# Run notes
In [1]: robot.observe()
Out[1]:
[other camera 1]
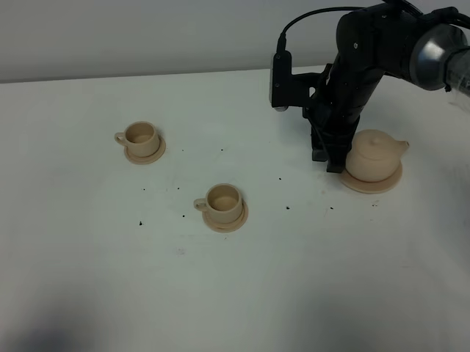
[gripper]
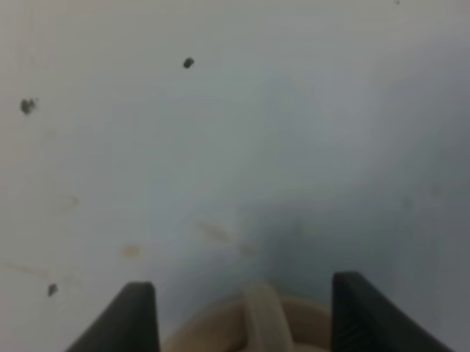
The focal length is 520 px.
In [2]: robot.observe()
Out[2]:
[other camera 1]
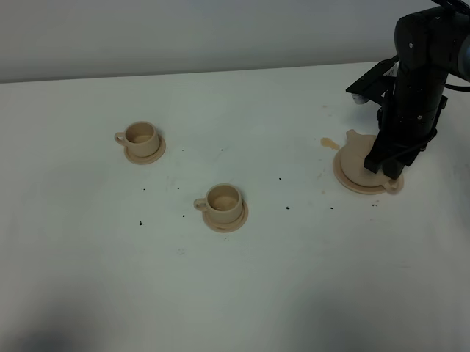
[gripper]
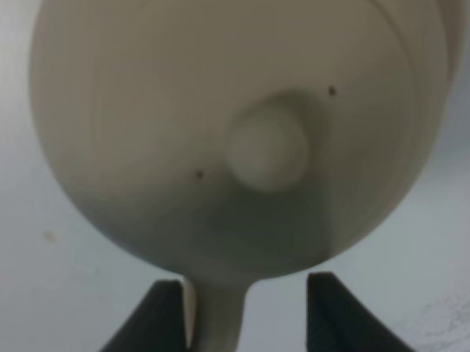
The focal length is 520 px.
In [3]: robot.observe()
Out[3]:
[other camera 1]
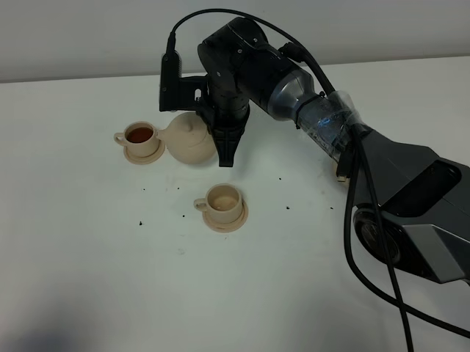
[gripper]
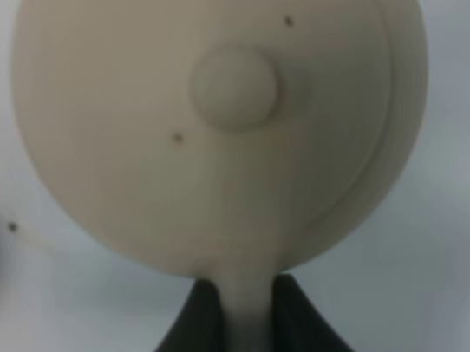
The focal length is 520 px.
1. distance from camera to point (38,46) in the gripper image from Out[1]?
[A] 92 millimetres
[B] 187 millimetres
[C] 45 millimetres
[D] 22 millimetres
[B]
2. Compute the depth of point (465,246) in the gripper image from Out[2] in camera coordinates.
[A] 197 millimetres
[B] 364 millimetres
[A]
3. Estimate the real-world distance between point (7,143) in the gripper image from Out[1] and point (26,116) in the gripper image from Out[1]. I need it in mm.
12 millimetres
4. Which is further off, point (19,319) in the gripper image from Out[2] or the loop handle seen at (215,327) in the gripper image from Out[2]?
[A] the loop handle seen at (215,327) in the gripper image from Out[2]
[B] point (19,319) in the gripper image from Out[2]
[B]
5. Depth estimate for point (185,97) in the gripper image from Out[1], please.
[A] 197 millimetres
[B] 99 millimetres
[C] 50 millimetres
[A]
